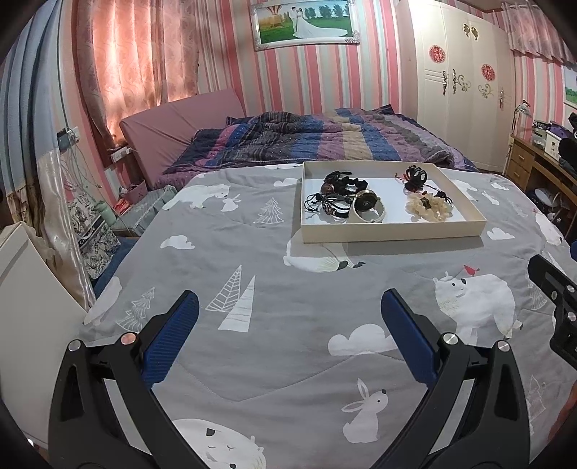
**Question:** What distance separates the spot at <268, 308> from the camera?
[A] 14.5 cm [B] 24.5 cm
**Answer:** [B] 24.5 cm

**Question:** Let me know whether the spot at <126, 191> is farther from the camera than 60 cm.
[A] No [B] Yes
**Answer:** [B] Yes

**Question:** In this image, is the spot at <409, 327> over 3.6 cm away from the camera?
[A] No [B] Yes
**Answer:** [B] Yes

